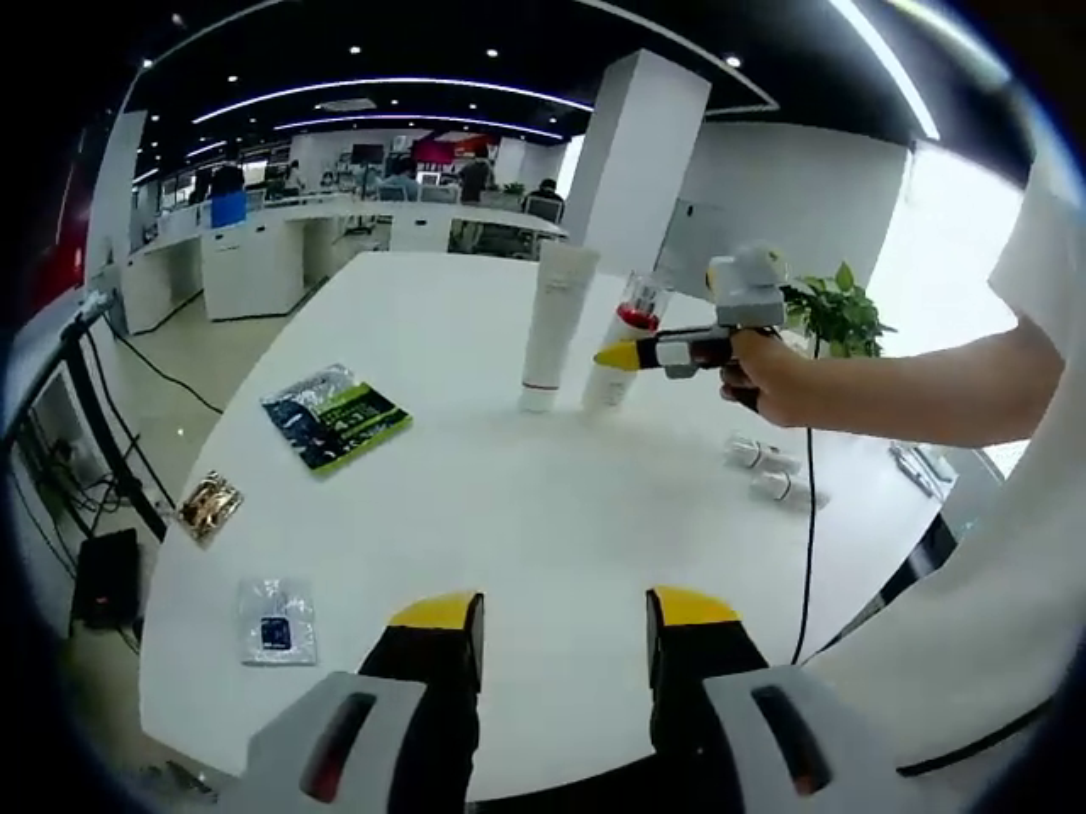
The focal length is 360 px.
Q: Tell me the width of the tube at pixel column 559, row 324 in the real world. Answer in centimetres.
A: Around 4.6 centimetres.
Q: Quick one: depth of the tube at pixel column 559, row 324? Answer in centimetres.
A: Around 34.3 centimetres.
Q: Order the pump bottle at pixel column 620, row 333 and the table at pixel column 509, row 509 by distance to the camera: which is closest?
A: The table.
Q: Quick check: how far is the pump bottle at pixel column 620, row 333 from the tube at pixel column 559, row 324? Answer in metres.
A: Around 0.061 metres.
